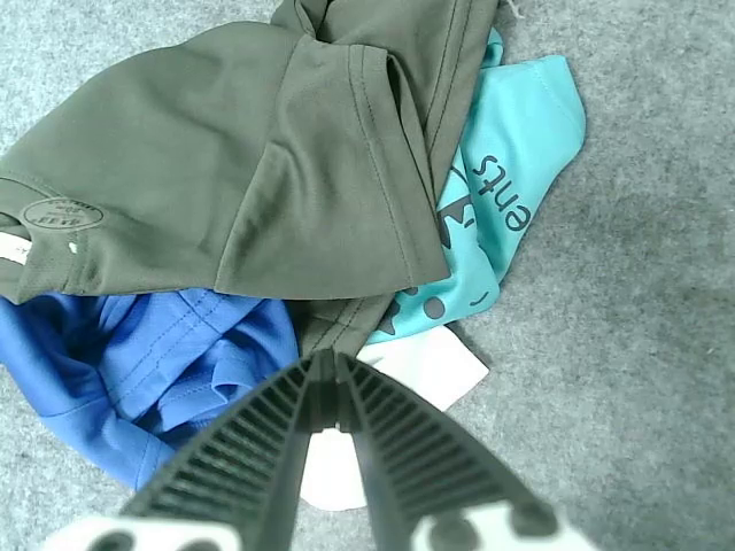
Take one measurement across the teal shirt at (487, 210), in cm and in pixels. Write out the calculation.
True size ≈ 14.3 cm
Edges: (442, 324), (549, 56)
Size in pixels = √((549 − 442)² + (324 − 56)²) = 289 px
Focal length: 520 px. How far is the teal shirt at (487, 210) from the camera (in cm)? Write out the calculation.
Depth = focal length × true size / size in pixels = 520 × 14.3 / 289 = 25.7 cm
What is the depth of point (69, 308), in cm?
23.7
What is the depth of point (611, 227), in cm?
26.6
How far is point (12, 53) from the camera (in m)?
0.337
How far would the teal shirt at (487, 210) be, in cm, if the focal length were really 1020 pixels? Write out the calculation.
Depth = focal length × true size / size in pixels = 1020 × 14.3 / 289 = 50.5 cm
